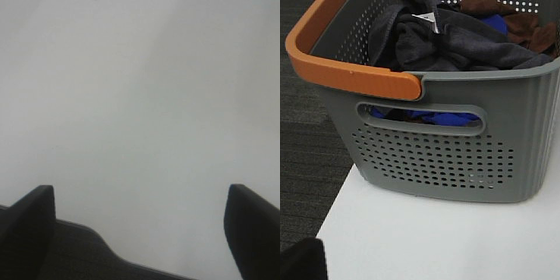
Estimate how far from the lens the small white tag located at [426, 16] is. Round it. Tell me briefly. 0.43 m.
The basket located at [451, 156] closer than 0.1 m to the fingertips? No.
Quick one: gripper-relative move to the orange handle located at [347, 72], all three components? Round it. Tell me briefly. Approximately 0.09 m left, 0.03 m up and 0.21 m forward.
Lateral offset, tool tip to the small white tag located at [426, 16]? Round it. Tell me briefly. From here, 0.04 m left.
